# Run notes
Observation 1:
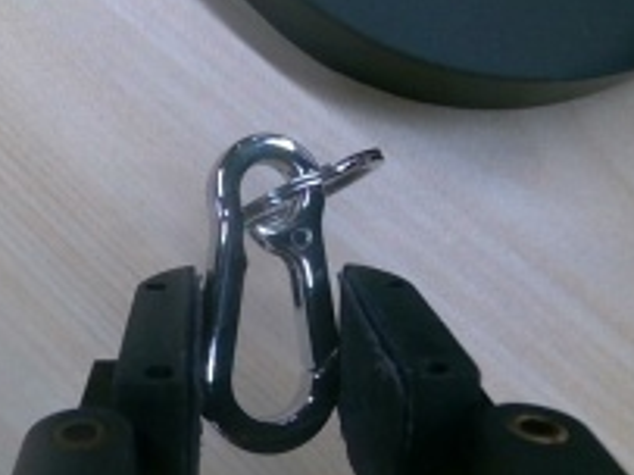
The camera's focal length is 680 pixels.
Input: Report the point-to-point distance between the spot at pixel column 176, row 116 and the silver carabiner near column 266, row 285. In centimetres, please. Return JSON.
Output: {"answer_cm": 4.6}
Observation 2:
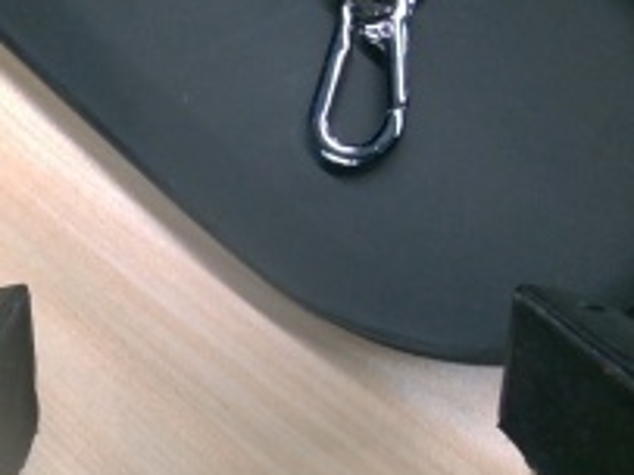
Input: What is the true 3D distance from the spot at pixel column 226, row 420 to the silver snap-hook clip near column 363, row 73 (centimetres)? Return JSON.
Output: {"answer_cm": 9.3}
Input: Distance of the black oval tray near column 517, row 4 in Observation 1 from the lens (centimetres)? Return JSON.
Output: {"answer_cm": 17.0}
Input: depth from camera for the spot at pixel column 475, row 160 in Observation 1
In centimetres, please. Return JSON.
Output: {"answer_cm": 16.9}
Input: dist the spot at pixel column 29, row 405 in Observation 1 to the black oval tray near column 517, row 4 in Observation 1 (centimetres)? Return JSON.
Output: {"answer_cm": 15.0}
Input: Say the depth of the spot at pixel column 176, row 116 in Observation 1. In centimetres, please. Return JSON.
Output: {"answer_cm": 16.3}
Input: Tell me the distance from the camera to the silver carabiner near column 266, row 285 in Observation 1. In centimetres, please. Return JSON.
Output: {"answer_cm": 16.4}
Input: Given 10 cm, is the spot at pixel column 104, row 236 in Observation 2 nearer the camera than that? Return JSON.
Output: {"answer": false}
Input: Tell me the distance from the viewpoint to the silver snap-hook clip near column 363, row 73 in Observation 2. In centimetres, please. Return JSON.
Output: {"answer_cm": 17.7}
